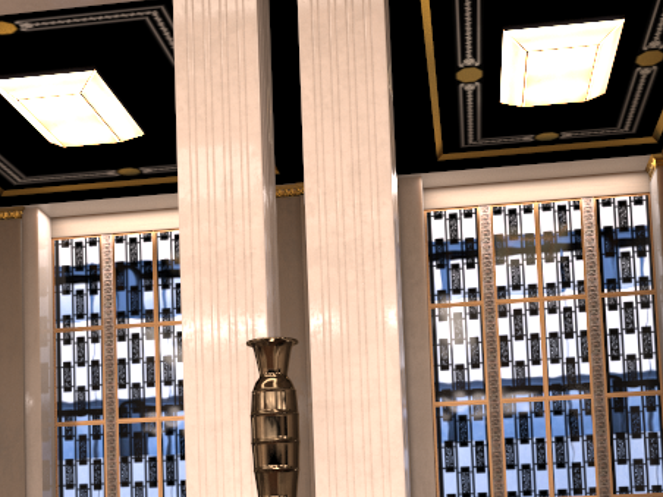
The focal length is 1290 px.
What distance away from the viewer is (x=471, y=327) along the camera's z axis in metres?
17.5

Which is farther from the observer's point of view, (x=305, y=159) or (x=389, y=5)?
(x=389, y=5)

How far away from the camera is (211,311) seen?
34.0 feet

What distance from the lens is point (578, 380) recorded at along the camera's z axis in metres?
17.2

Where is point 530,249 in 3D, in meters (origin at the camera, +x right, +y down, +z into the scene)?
(2.66, 0.04, 17.69)

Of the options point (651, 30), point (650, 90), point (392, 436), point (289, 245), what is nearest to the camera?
point (392, 436)

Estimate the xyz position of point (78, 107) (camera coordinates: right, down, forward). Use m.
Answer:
(-2.76, -1.52, 14.36)

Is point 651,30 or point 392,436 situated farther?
point 651,30

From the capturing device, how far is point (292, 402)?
28.7 feet

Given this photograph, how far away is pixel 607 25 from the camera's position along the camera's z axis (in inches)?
524

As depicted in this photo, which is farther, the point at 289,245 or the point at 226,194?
the point at 289,245

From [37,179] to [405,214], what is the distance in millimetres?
4908

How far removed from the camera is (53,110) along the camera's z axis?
14.4m

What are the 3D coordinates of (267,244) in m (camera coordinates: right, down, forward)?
(-0.52, -0.03, 10.59)

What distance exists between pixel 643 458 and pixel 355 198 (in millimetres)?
8110

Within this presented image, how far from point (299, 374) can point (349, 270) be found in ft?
22.5

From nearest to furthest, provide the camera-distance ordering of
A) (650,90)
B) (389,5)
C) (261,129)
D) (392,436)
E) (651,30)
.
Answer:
1. (392,436)
2. (261,129)
3. (389,5)
4. (651,30)
5. (650,90)

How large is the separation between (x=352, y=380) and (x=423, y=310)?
7.05m

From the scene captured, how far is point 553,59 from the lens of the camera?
13.7 metres

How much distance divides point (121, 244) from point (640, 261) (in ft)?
23.3

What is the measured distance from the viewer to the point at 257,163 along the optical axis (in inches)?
418

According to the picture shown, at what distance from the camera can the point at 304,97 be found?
35.1 ft

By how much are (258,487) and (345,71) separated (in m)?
3.70
